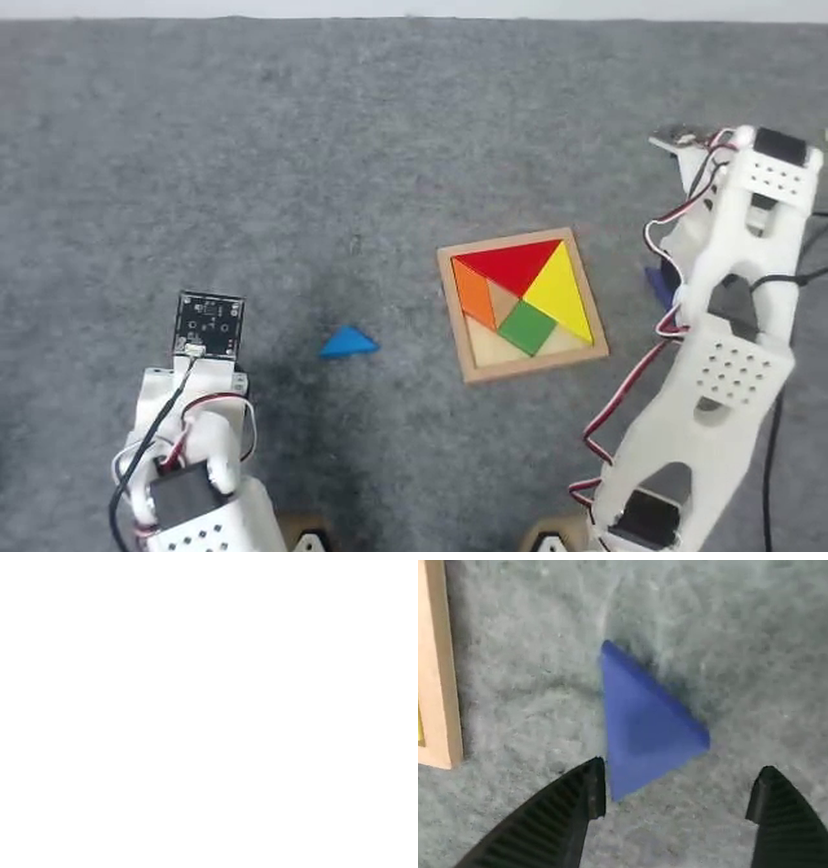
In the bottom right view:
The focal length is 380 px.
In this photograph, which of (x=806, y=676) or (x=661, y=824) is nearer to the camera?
(x=806, y=676)

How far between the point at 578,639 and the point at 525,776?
0.228 feet

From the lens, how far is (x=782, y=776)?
11.4cm

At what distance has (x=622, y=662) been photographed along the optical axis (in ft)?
0.39

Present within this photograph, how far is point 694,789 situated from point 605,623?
0.244 feet

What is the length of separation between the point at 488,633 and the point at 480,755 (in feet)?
0.18

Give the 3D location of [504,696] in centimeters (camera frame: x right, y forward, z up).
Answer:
(-4.3, 14.2, 0.7)

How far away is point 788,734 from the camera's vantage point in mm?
129

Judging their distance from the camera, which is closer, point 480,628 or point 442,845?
point 480,628

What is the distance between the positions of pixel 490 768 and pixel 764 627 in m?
0.12

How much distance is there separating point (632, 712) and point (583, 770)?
0.078ft

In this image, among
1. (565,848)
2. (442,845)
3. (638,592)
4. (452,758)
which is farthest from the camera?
(442,845)

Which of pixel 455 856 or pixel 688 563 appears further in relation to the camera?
pixel 455 856

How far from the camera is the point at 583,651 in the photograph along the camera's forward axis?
0.412 ft

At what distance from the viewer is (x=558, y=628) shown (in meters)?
0.12

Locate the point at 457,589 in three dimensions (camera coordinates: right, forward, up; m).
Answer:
(-0.052, 0.122, 0.039)

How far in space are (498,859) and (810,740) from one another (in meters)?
0.10

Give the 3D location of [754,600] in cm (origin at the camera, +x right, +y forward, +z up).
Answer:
(3.8, 10.8, 3.2)

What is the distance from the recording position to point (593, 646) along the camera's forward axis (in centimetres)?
12.4

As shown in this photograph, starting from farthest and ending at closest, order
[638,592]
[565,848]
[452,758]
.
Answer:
[452,758]
[638,592]
[565,848]

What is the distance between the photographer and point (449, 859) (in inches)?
8.16

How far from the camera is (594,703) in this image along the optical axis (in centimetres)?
13.6

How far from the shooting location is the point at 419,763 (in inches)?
6.18
